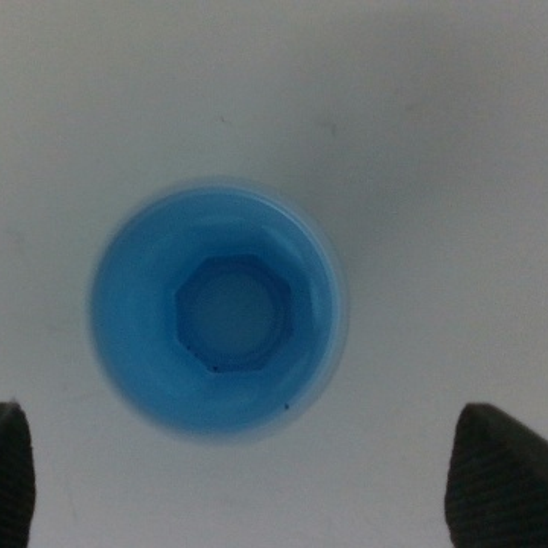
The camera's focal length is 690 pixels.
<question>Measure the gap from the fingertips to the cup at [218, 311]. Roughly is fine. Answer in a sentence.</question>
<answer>It's 141 mm.</answer>
